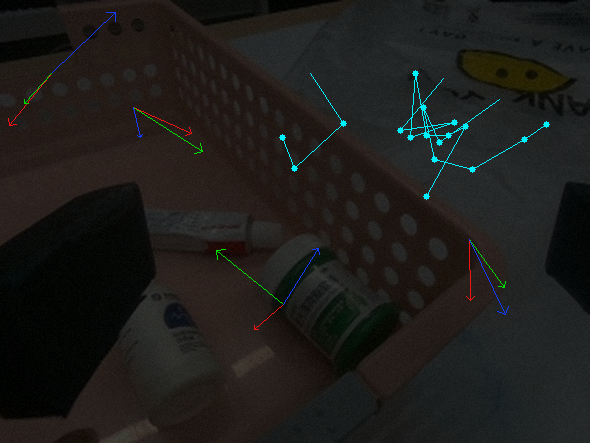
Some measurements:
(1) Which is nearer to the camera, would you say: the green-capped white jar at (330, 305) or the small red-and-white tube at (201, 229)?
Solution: I'd say the green-capped white jar.
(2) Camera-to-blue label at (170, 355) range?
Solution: Roughly 154 mm.
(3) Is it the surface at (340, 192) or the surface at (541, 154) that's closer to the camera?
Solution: The surface at (340, 192) is in front.
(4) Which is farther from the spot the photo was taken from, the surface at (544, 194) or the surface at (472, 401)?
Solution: Probably the surface at (544, 194).
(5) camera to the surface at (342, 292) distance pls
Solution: It's about 165 mm away.
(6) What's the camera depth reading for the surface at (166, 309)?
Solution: Close to 170 mm.
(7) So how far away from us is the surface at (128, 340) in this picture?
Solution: About 160 mm from the camera.
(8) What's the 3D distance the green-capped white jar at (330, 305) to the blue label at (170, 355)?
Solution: It's about 64 mm.
